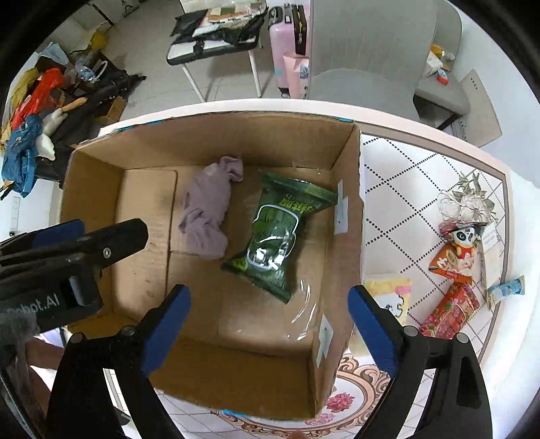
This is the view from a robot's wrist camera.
So how far away from us is the point at x=404, y=339 in this picture? Use millimeters. Format: JSON
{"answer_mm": 63}
How far from the camera would you say the point at x=423, y=129 is? Use millimeters. Format: JSON
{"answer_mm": 223}
Which of the two, the point at x=429, y=232 or the point at x=254, y=51, is further from the camera? Format: JSON
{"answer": "point at x=254, y=51"}
Is the point at x=185, y=307 more remote from the camera than the point at x=199, y=400? Format: JSON
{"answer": false}
